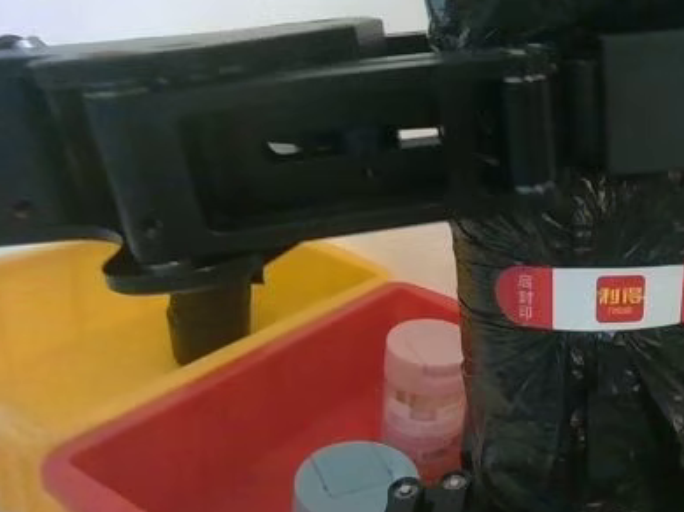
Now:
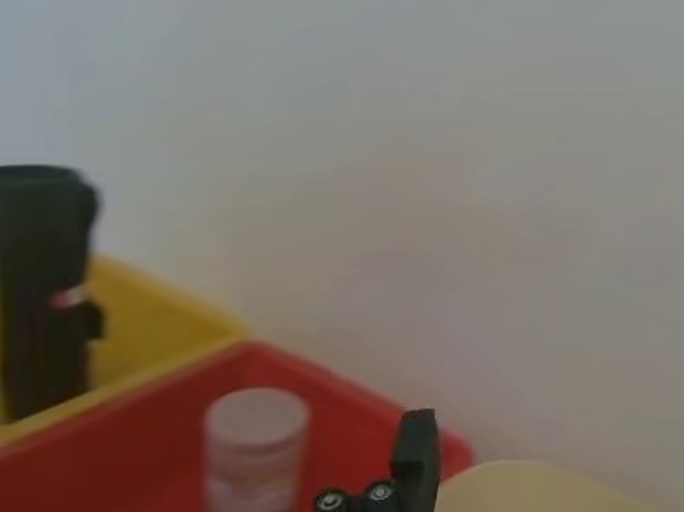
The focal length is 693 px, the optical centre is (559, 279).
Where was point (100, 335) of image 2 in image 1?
[257, 279]
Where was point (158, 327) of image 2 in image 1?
[302, 274]
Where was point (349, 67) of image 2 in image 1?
hidden
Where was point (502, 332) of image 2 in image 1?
hidden
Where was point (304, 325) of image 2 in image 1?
[431, 271]
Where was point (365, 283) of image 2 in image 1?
hidden
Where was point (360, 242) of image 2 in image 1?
hidden
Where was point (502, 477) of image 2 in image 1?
hidden
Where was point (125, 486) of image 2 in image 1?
[302, 414]
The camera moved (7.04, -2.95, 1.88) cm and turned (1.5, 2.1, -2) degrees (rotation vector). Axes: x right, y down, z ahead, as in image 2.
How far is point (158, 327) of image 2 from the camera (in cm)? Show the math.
Match in image 1: (302, 274)
Lens distortion: small
Without the rotation = (302, 274) rotated by (-1.5, -2.1, 2) degrees = (273, 283)
Disparity in x = 273 − 158 = 115 px
Pixels from centre = 273 − 559 = -286 px
Depth = (focal length × move right − pixels from centre × move ahead) / disparity = (693 × 7.04 − (-286) × 1.88) / 115 = (4878.72 − (-537.68)) / 115 = 5416.4 / 115 = 47.1 cm
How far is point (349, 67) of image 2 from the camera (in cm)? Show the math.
Match in image 1: hidden, so can't triangulate
Estimated depth ≈ 43.4 cm
